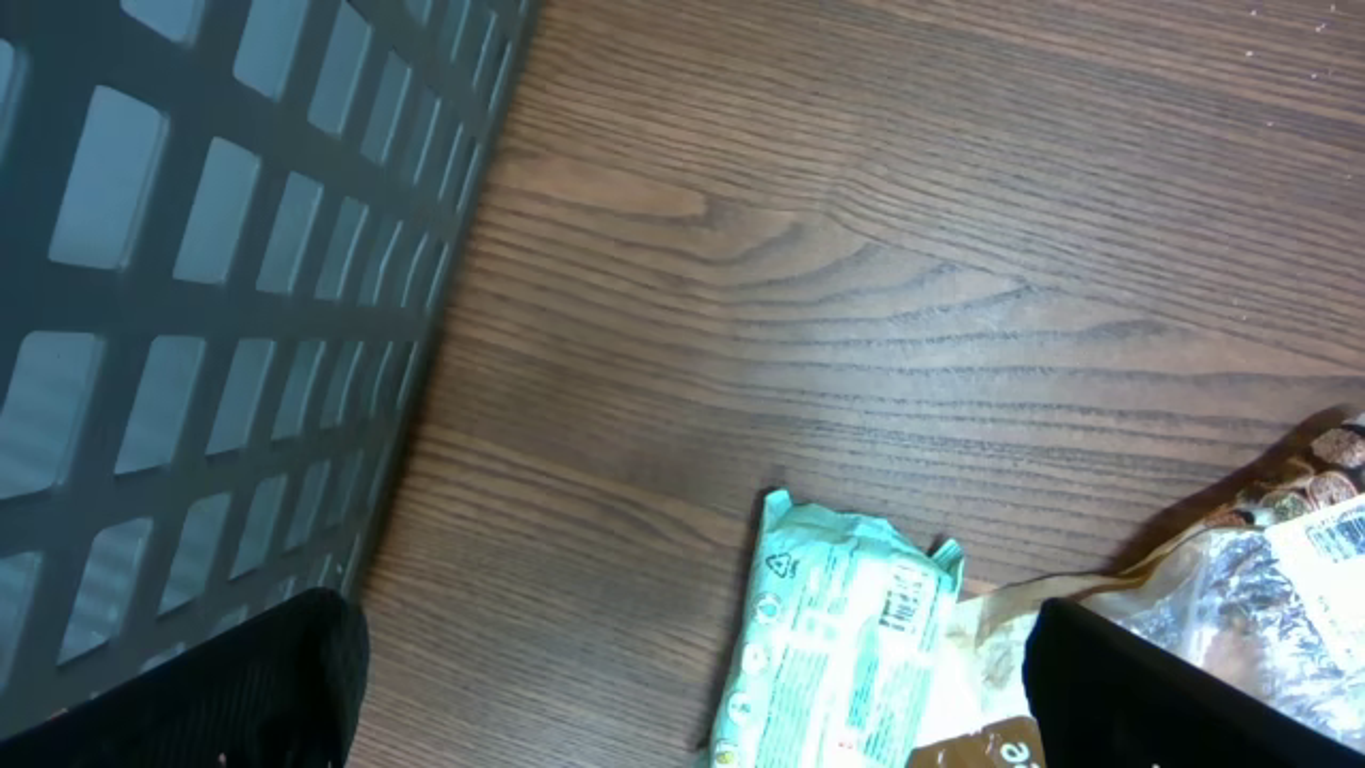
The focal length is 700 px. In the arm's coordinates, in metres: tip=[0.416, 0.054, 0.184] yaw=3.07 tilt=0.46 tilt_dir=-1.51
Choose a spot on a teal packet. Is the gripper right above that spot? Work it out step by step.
Teal packet: pixel (849, 598)
Spot straight below the gripper: (711, 469)
Offset right in the picture ≈ 0.052 m
Offset up in the picture ≈ -0.044 m
Picture right, in the arm's axes = (cos(yaw), sin(yaw)) = (cos(3.07), sin(3.07)) = (-0.997, 0.072)
Picture up, in the arm's axes = (-sin(yaw), cos(yaw)) = (-0.072, -0.997)
Move = offset right · picture right + offset up · picture up = 0.052 · (-0.997, 0.072) + (-0.044) · (-0.072, -0.997) = (-0.049, 0.048) m
New position = tip + move = (0.416, 0.054) + (-0.049, 0.048) = (0.367, 0.102) m
Distance to move = √((-0.049)² + 0.048²) = 0.069 m
Lined up (within 0.02 m)? 0.069 ≥ 0.02, so no
